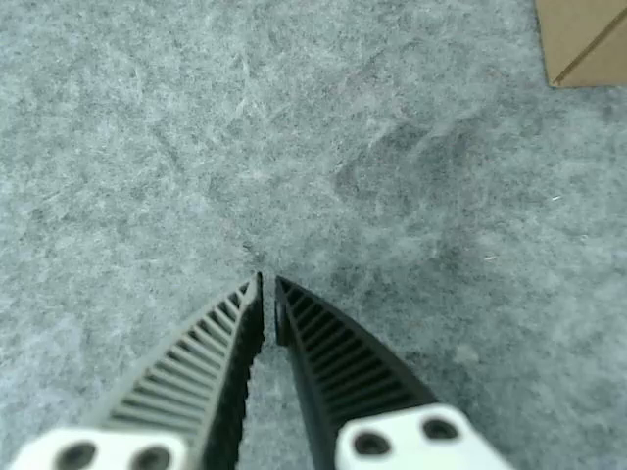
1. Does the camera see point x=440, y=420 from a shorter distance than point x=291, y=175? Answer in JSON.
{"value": true}
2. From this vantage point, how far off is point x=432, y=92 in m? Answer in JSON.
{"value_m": 0.160}
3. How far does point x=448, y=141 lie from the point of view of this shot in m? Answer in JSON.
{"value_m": 0.156}
